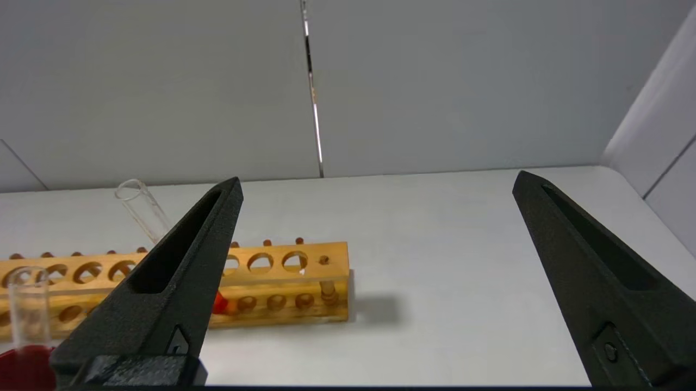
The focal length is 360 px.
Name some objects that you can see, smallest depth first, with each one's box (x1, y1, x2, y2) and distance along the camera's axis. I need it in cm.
clear glass test tube: [8, 266, 51, 355]; 21.2 cm
clear glass test tube: [115, 179, 171, 244]; 23.0 cm
wooden test tube rack: [0, 238, 350, 340]; 37.1 cm

